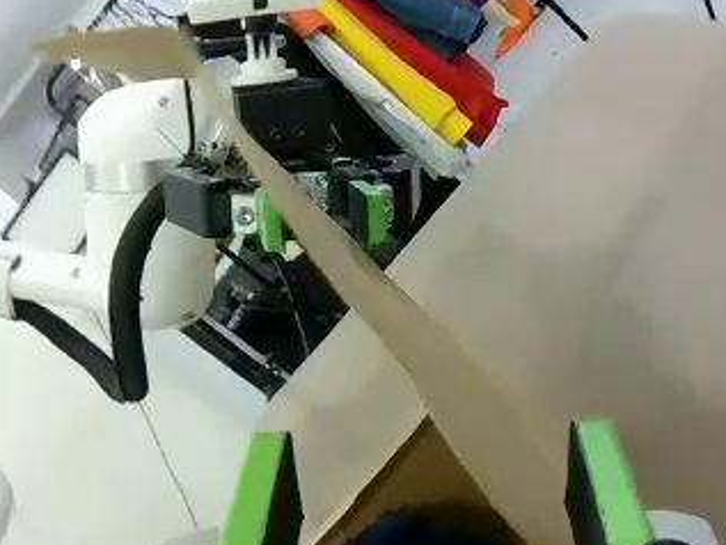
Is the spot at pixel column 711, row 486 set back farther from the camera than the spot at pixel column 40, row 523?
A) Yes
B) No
B
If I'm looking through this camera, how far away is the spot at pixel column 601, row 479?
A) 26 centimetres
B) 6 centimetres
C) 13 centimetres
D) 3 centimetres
C
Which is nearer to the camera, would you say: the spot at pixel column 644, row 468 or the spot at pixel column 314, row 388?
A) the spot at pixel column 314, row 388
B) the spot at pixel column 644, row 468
B
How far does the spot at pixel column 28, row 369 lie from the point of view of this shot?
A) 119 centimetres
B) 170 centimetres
B
